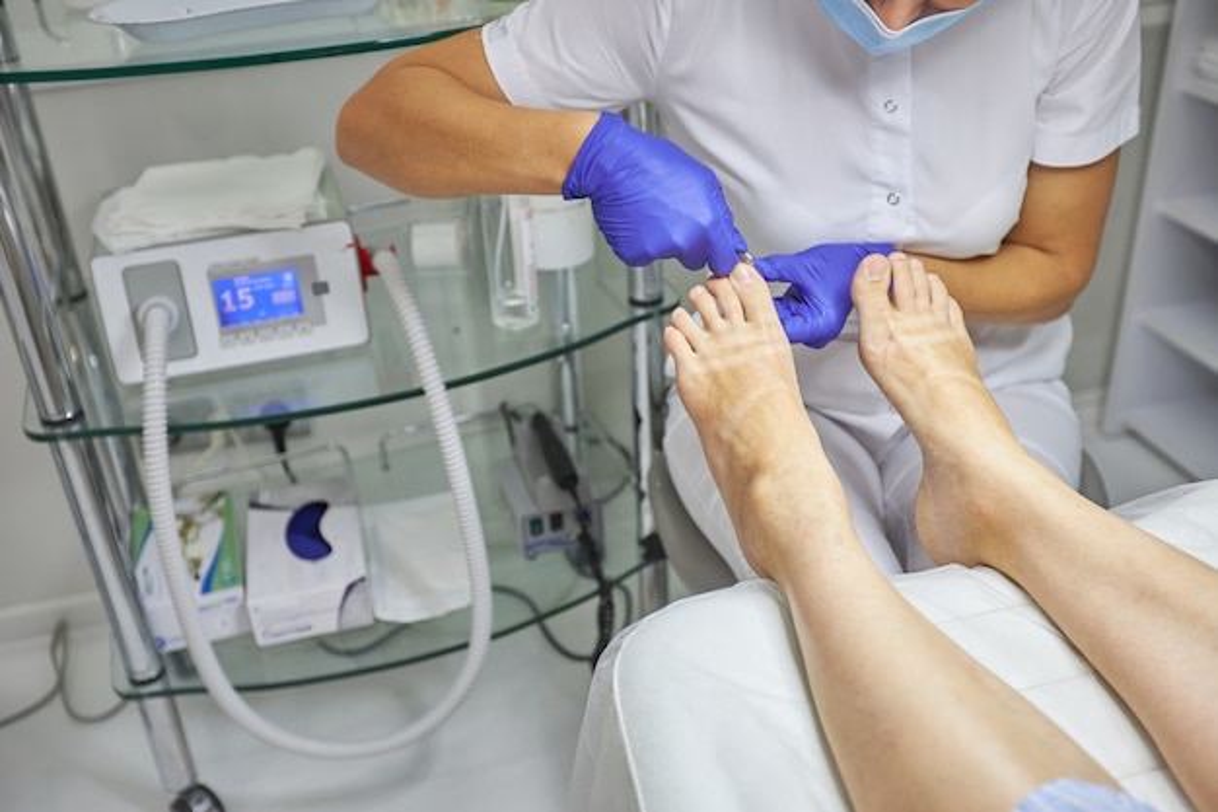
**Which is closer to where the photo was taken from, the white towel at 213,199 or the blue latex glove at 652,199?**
the blue latex glove

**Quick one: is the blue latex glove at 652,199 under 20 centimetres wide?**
yes

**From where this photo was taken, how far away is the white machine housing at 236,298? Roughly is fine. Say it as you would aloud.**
one hundred seventy-four centimetres

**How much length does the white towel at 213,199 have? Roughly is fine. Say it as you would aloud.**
twenty-two centimetres

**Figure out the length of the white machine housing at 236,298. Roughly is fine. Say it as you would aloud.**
twenty-five centimetres

